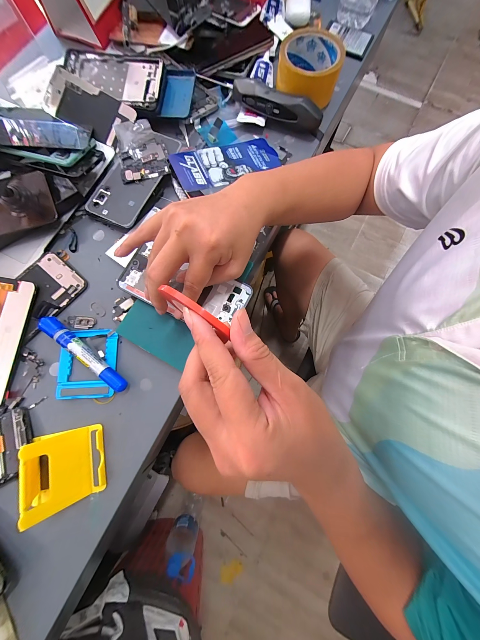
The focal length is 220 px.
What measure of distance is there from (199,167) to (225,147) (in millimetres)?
60

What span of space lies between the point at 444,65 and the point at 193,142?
204.7 cm

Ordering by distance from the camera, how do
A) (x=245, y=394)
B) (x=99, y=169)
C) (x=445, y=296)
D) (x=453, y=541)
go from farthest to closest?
(x=99, y=169)
(x=445, y=296)
(x=453, y=541)
(x=245, y=394)

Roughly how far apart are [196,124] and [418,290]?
401 mm

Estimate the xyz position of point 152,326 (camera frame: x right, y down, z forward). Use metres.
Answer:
(-0.110, 0.008, 0.273)

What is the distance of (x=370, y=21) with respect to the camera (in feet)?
1.272

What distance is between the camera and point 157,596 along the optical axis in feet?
1.727

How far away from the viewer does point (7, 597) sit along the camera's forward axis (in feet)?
0.736

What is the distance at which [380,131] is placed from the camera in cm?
124.5

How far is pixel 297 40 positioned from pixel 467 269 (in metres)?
0.423

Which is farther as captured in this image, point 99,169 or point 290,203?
point 99,169

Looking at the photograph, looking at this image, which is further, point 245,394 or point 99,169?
point 99,169

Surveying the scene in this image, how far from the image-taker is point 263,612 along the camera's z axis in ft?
2.790

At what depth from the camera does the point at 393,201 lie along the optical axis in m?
0.299

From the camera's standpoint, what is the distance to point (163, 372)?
10.90 inches

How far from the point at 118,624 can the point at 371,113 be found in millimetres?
2307

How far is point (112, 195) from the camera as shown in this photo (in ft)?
1.025

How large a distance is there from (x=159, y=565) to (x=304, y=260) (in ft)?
3.084

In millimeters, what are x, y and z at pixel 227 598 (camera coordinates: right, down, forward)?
(-50, 1075, 846)

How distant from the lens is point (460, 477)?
0.508ft

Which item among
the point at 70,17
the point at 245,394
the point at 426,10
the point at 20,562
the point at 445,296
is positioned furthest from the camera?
the point at 426,10

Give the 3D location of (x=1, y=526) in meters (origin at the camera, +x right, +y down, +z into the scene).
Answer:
(-0.261, 0.226, 0.239)

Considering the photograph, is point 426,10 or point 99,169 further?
point 426,10
